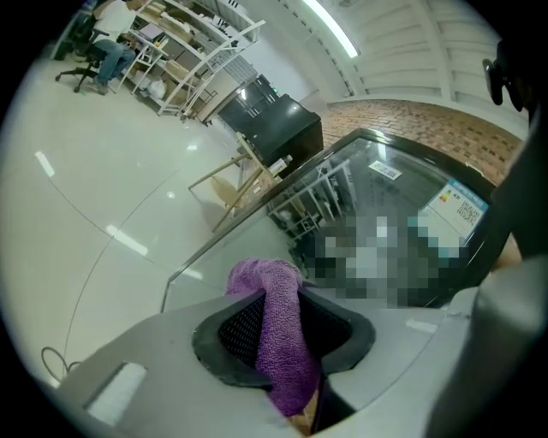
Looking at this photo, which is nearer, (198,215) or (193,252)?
(193,252)

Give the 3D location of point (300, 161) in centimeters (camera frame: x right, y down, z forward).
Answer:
(18.7, -49.0, 101.6)

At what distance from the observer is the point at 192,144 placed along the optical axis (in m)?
1.65

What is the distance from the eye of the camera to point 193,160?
4.748 ft

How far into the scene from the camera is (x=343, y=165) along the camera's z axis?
0.827ft

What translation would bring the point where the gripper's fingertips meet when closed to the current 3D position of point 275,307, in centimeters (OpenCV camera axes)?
(-1.0, 0.9, -2.8)

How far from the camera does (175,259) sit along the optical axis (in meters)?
0.67

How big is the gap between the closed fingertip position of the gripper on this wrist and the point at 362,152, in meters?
0.29

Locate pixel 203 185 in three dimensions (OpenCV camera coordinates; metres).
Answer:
(-0.864, -0.403, 1.356)

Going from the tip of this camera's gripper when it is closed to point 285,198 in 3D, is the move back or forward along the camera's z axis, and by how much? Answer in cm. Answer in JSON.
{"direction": "forward", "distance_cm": 21.3}

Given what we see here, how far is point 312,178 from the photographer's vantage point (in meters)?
0.29

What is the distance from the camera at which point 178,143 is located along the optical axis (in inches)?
53.28

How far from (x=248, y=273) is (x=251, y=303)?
0.133ft

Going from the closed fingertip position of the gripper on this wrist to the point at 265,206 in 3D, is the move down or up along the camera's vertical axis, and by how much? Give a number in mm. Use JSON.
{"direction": "up", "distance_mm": 89}

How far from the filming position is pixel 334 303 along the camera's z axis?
2.62 inches

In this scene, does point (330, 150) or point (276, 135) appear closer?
point (330, 150)

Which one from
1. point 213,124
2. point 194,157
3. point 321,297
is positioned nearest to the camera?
point 321,297

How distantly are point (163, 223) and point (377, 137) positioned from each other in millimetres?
1155

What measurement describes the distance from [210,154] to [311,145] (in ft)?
6.18

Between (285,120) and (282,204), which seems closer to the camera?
(282,204)

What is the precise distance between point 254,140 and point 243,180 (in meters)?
1.58

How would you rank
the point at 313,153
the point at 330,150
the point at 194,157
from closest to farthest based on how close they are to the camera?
the point at 330,150 → the point at 313,153 → the point at 194,157

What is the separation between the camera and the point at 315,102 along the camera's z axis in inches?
107.44

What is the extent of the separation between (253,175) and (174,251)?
2.599 ft

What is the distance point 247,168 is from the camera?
268.3cm

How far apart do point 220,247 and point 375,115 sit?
1.79 m

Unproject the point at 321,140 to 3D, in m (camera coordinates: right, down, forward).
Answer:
(0.347, -0.628, 0.903)
